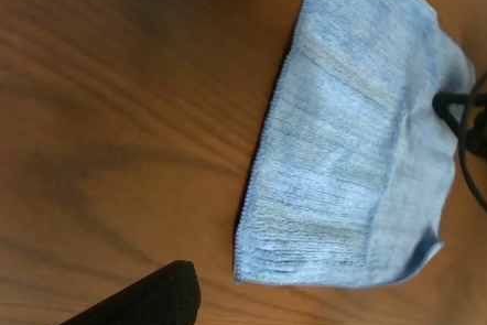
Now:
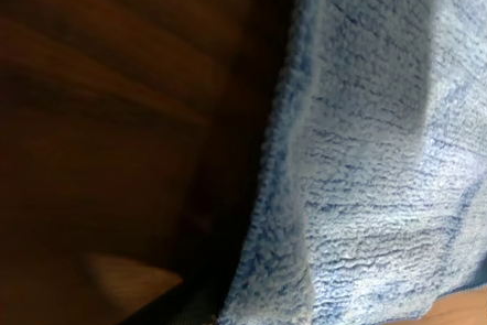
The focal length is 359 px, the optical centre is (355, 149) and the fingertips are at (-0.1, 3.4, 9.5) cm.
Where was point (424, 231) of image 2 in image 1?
[345, 229]
